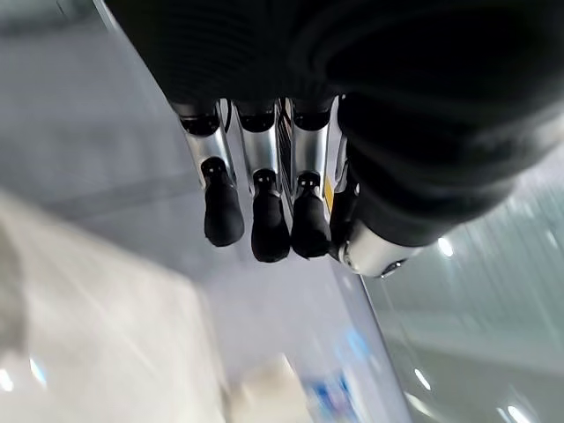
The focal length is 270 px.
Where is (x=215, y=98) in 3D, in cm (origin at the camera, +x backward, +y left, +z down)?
(-7.5, 2.0, -3.5)

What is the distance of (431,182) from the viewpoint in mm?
59

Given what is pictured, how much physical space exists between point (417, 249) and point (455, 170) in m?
0.039

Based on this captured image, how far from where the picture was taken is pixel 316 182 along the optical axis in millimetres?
141

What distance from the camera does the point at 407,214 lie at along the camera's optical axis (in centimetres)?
6.8

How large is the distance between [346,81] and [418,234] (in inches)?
1.77

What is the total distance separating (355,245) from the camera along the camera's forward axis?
0.339 ft

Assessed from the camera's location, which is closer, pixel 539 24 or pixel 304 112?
pixel 539 24

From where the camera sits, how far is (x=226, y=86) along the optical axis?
0.069 metres

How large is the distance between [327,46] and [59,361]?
6.55 inches

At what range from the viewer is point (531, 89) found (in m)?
0.041

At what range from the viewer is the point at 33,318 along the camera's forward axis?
11.9 centimetres

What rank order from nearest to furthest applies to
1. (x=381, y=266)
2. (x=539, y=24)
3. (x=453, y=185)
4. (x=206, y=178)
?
1. (x=539, y=24)
2. (x=453, y=185)
3. (x=381, y=266)
4. (x=206, y=178)

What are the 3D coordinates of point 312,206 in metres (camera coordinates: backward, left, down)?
(-0.134, -0.012, -0.010)

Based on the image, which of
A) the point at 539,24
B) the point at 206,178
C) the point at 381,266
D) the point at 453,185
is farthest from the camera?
the point at 206,178

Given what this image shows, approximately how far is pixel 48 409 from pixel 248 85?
0.154 meters

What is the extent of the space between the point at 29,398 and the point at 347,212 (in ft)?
0.495

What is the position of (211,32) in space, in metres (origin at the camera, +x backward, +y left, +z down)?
(-0.054, 0.015, -0.038)

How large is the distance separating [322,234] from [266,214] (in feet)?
0.098

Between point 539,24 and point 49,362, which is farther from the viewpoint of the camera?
point 49,362

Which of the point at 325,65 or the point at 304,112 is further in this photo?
the point at 304,112

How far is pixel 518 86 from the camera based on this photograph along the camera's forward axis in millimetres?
41

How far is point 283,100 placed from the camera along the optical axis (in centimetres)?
10.8
